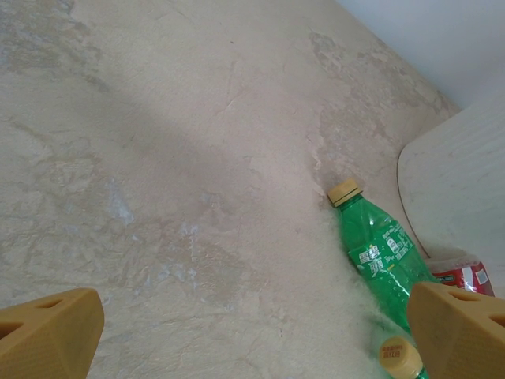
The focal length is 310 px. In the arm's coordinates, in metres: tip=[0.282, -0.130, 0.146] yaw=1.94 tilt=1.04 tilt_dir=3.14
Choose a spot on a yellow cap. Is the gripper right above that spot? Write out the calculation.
Yellow cap: at (348, 189)
Going straight down, the gripper lands at: (139, 322)
Gap right in the image ≈ 0.173 m
Gap up in the image ≈ 0.128 m
Image right, in the arm's axes = (cos(yaw), sin(yaw)) = (cos(1.94), sin(1.94)) = (-0.361, 0.933)
Image up, in the arm's axes = (-sin(yaw), cos(yaw)) = (-0.933, -0.361)
Move = gap right × image right + gap up × image up = 0.173 × (-0.361, 0.933) + 0.128 × (-0.933, -0.361) = (-0.182, 0.115) m
Target = tip + move = (0.282, -0.130) + (-0.182, 0.115) = (0.100, -0.015) m
Distance to move = √((-0.182)² + 0.115²) = 0.215 m
Lined up (within 0.02 m)? 0.215 ≥ 0.02, so no
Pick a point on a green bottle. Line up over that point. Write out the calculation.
Green bottle: at (388, 260)
Going straight down, the gripper lands at: (139, 322)
Gap right in the image ≈ 0.200 m
Gap up in the image ≈ 0.058 m
Image right, in the arm's axes = (cos(yaw), sin(yaw)) = (cos(1.94), sin(1.94)) = (-0.361, 0.933)
Image up, in the arm's axes = (-sin(yaw), cos(yaw)) = (-0.933, -0.361)
Move = gap right × image right + gap up × image up = 0.200 × (-0.361, 0.933) + 0.058 × (-0.933, -0.361) = (-0.126, 0.166) m
Target = tip + move = (0.282, -0.130) + (-0.126, 0.166) = (0.156, 0.036) m
Distance to move = √((-0.126)² + 0.166²) = 0.208 m
Lined up before moving (within 0.02 m)? 0.208 ≥ 0.02, so no
